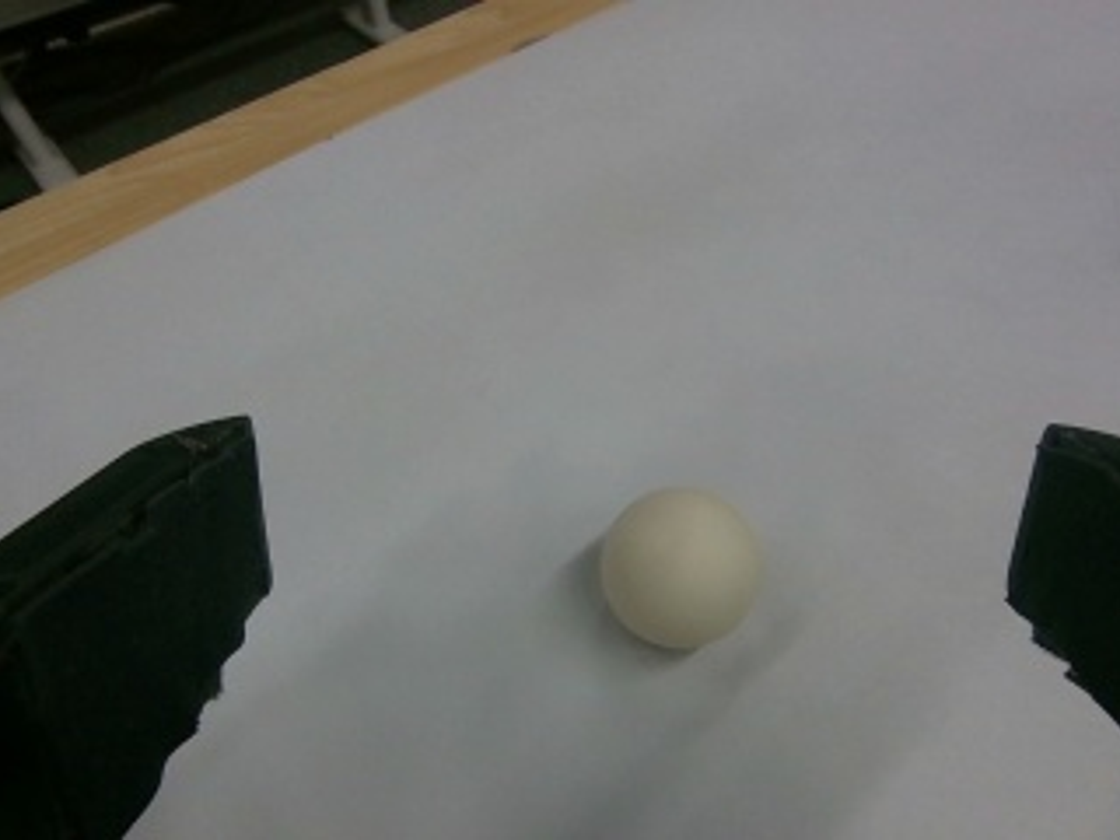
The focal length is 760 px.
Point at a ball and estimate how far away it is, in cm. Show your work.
Location: (684, 565)
Edge pixels: (624, 512), (736, 624)
Size in pixels = sqrt((736 - 624)**2 + (624 - 512)**2) = 158 px
True size ~ 3.8 cm
Distance = focal length * true size / size in pixels = 760 * 3.8 / 158 = 18.3 cm
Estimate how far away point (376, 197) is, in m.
0.33
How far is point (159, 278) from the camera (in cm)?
30.2
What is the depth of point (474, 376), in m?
0.26
